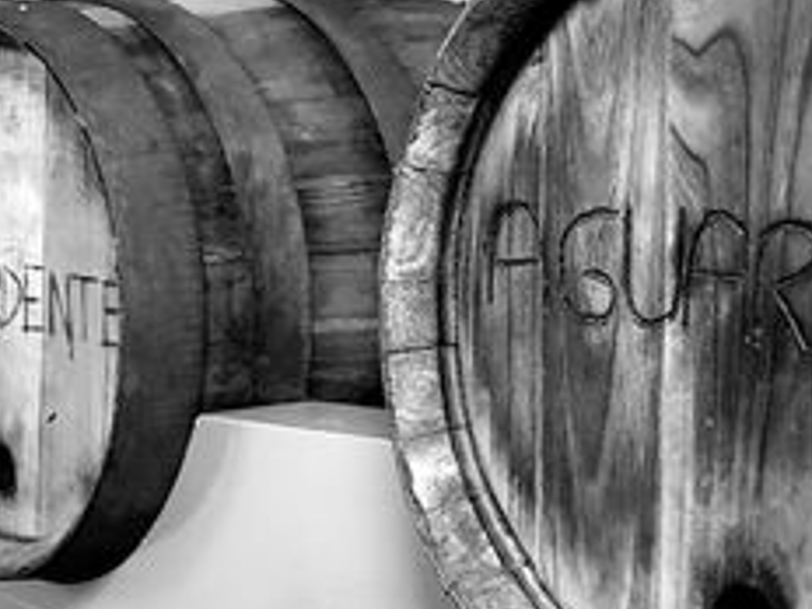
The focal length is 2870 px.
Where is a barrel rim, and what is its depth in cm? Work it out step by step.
Location: (138, 281)
Edge pixels: (5, 1), (61, 575)
Span in pixels = √((61 - 5)² + (575 - 1)²) = 577 px
True span ≈ 57.9 cm
Depth = focal length · true span / span in pixels = 2870 · 57.9 / 577 = 288.0 cm
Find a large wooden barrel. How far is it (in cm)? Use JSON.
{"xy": [113, 243], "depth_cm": 280.8}
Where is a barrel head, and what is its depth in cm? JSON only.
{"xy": [5, 295], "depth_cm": 302.6}
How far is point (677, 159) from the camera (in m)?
2.31
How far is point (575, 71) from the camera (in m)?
2.37
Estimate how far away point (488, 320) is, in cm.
246.1
